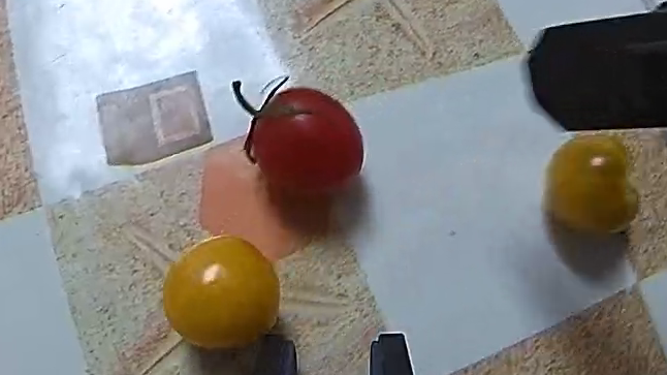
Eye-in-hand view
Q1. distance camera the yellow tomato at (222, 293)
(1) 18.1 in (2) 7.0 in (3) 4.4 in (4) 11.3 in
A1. 3

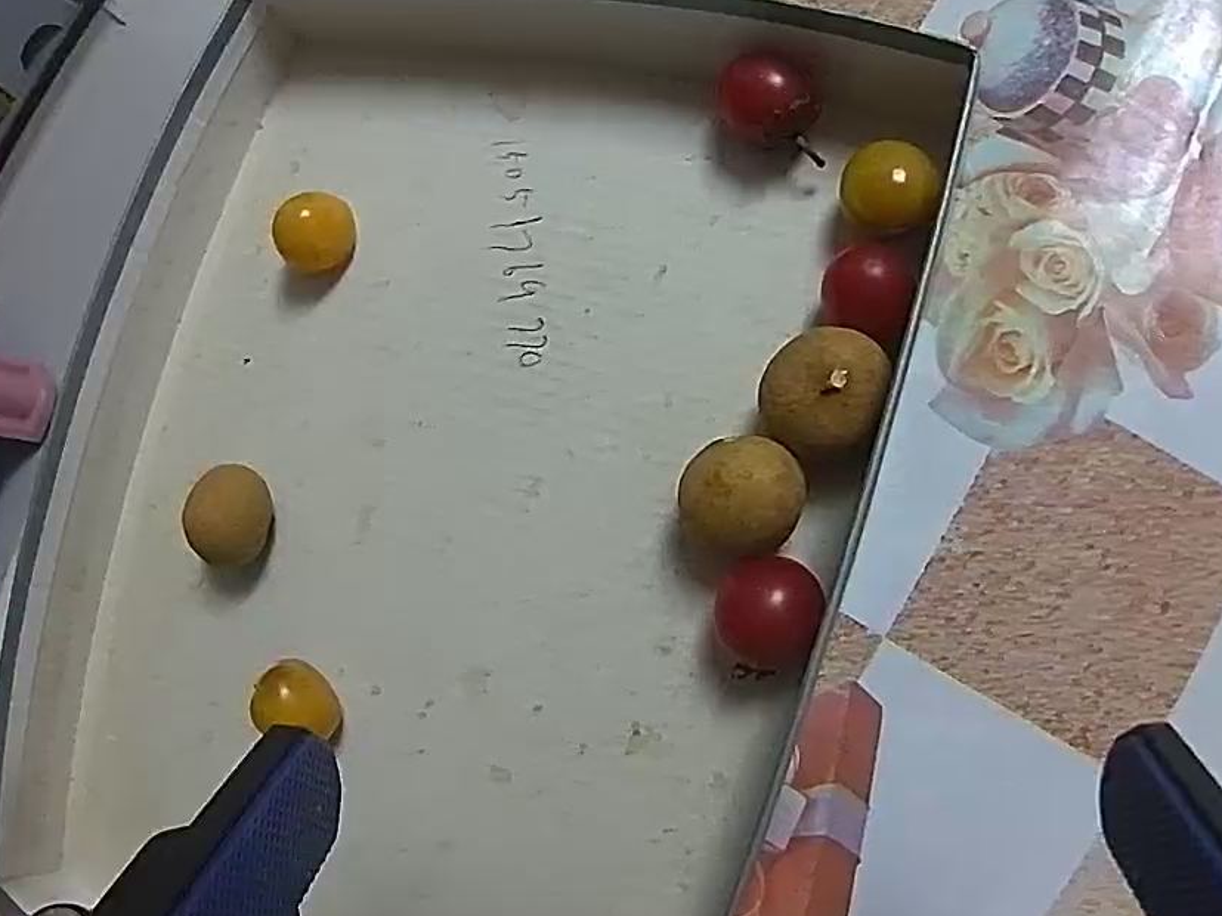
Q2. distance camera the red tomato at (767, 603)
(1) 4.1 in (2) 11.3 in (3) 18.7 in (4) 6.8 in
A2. 4

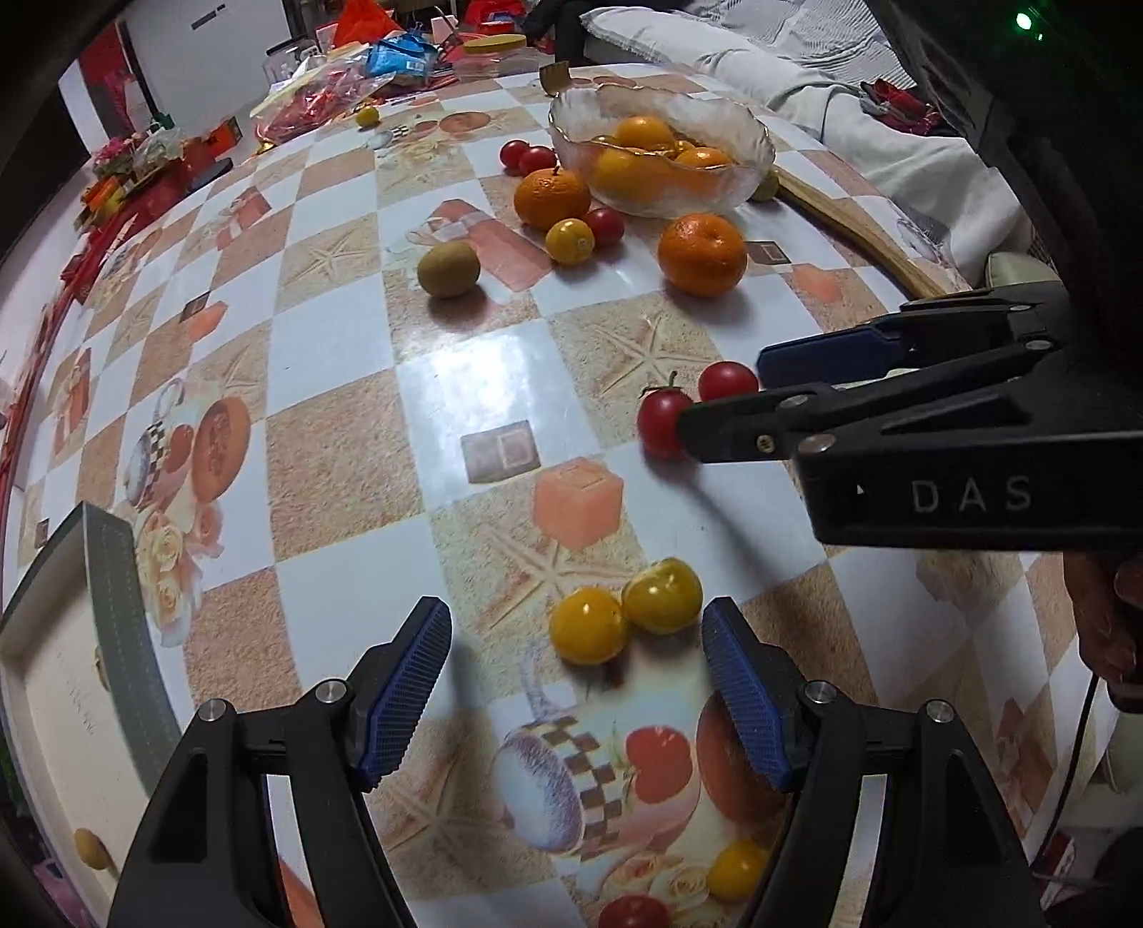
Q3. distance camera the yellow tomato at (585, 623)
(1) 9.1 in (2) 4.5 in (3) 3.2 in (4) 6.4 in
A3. 2

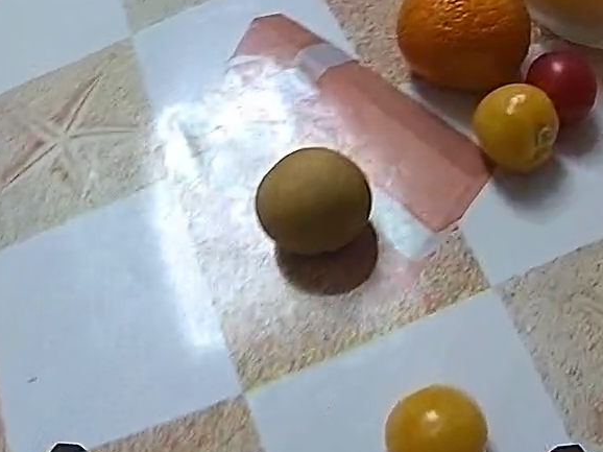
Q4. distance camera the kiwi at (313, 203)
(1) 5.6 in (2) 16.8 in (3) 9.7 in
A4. 1

